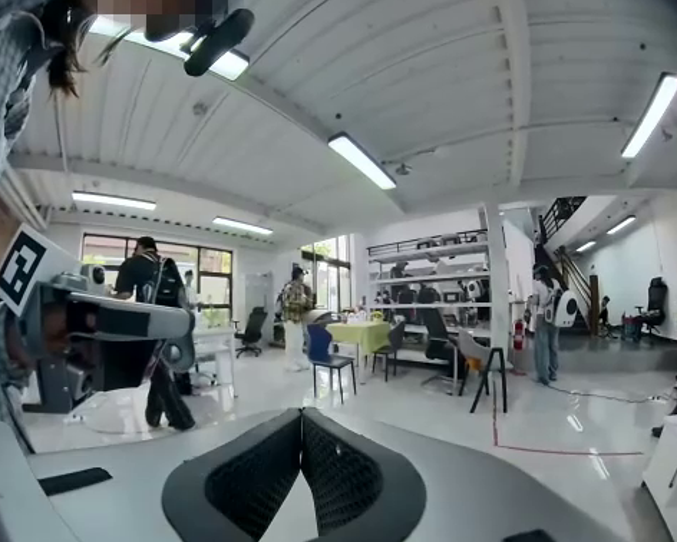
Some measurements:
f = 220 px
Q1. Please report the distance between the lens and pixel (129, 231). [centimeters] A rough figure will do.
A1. approximately 328 centimeters

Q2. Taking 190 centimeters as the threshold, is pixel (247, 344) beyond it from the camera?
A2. yes

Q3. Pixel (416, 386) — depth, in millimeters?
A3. approximately 2403 millimeters

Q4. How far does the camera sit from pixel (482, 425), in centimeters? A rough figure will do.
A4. approximately 140 centimeters

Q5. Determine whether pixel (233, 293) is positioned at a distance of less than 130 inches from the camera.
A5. no

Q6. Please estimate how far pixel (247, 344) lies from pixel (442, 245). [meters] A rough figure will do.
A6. approximately 4.05 meters

